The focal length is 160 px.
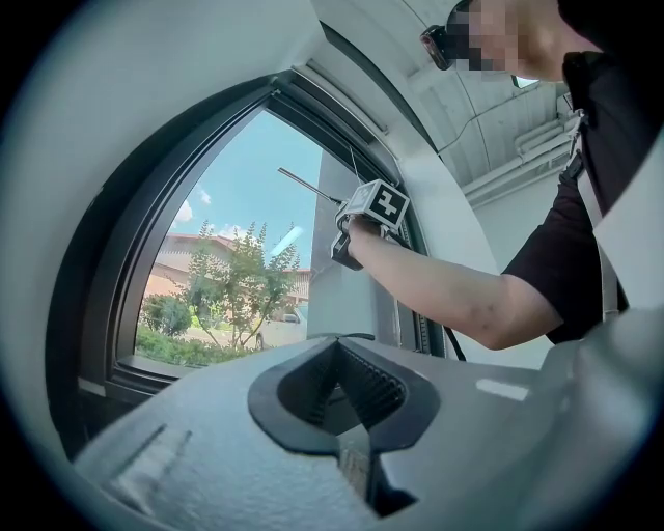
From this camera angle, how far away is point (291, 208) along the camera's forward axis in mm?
410

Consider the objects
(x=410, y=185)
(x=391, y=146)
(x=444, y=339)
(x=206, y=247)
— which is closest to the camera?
(x=206, y=247)

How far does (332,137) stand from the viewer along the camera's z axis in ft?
1.640

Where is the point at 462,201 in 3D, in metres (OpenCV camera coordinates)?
(0.509, -0.241, 0.505)

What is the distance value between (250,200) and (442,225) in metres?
0.674

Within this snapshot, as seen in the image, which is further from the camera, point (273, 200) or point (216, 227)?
point (273, 200)

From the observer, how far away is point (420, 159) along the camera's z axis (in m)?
0.707

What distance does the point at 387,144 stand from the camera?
0.739 m

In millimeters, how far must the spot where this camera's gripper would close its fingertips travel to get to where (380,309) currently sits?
515

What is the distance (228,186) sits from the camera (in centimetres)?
29.7

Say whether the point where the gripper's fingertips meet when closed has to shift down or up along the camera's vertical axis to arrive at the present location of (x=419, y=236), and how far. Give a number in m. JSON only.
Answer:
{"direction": "up", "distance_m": 0.156}

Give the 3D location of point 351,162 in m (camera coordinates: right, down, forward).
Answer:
(0.070, -0.439, 0.620)

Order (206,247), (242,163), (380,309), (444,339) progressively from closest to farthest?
(206,247)
(242,163)
(444,339)
(380,309)

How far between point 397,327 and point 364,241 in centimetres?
39.5

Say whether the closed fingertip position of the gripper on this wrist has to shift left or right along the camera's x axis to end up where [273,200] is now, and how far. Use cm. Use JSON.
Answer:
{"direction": "left", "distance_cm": 16.8}

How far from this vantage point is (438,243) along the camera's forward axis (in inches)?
21.83

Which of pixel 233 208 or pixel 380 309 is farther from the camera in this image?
pixel 380 309

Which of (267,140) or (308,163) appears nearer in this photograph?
(267,140)

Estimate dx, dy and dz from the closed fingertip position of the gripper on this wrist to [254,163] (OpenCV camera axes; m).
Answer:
(-0.224, -0.318, 0.243)

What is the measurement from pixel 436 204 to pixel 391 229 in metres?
0.534

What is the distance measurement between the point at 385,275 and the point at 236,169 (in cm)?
41.2

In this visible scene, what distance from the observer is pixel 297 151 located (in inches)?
18.67

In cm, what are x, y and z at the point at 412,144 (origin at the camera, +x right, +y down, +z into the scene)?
(47.4, -72.3, 77.5)

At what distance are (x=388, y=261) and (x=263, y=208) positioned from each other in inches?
12.27

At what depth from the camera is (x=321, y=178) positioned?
528 mm

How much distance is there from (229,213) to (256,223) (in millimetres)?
64

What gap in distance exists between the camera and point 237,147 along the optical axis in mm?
320
